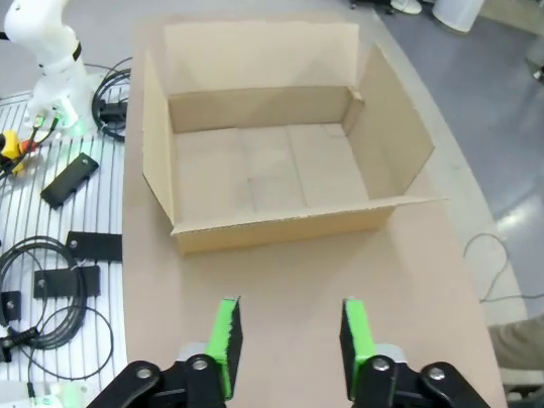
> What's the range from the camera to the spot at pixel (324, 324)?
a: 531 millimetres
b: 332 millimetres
a
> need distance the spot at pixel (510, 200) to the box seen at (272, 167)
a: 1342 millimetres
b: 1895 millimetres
b
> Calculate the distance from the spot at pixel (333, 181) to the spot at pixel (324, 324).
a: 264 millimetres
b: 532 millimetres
a
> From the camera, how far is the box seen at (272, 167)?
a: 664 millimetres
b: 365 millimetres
a
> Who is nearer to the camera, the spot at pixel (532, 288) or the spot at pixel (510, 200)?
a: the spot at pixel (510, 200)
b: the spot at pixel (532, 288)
b
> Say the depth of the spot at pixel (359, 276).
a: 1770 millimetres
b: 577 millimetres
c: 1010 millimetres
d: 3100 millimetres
b
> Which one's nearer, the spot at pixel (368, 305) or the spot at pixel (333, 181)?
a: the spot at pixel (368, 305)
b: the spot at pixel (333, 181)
a
